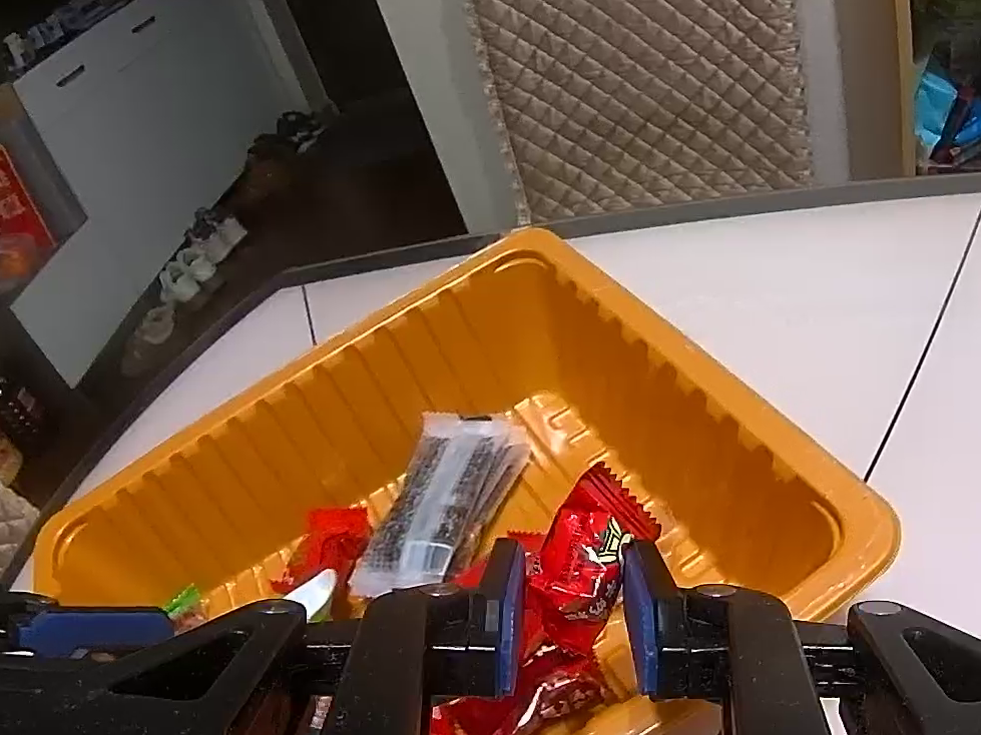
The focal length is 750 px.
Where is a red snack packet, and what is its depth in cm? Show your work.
Location: (600, 519)
Edges: (554, 608), (628, 492)
Span in the image = sqrt((628 - 554)**2 + (608 - 492)**2) = 138 px
True span ~ 2.7 cm
Distance = focal length * true span / span in the image = 750 * 2.7 / 138 = 14.7 cm
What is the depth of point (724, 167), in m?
0.994
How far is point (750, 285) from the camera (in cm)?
36.5
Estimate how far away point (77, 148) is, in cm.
177.8
